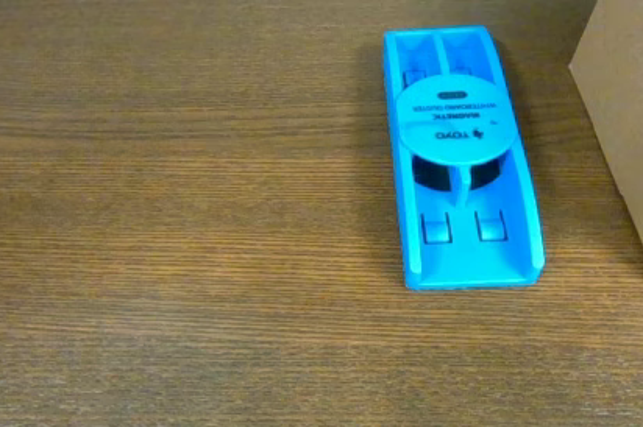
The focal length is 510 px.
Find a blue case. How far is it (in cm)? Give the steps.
Location: (472, 231)
Edges: (395, 165), (523, 151)
Size in pixels = sqrt((523 - 395)^2 + (165 - 151)^2) = 129 px
True size ≈ 5.3 cm
Distance from the camera = focal length * true size / size in pixels = 510 * 5.3 / 129 = 21.0 cm
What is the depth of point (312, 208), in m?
0.228
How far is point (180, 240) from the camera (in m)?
0.222
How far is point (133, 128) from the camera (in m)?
0.256
